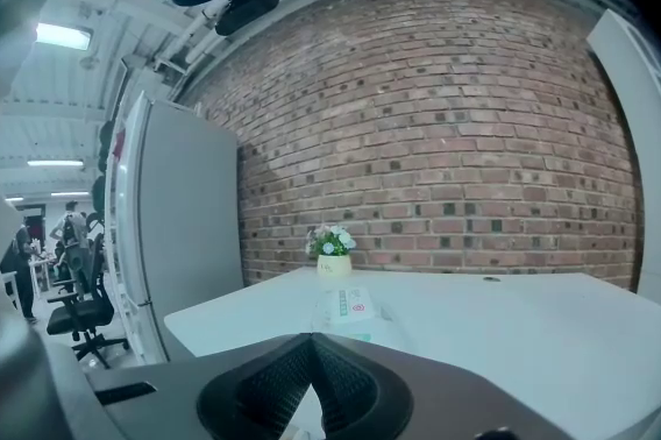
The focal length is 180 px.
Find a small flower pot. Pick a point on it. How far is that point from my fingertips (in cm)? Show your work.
Where the fingertips would meet: pixel (308, 327), depth ~ 10.7 cm
Small flower pot: pixel (331, 265), depth ~ 59.3 cm
Ahead = object depth - fingertip depth = 59.3 - 10.7 = 48.6 cm
Right of the fingertips ~ 4.8 cm
Down from the fingertips ~ 1.8 cm
Distance = sqrt(ahead**2 + right**2 + down**2) = sqrt(48.6**2 + 4.8**2 + 1.8**2) = 48.9 cm
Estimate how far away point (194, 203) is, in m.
0.66
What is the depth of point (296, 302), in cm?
41.1
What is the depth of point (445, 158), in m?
0.51
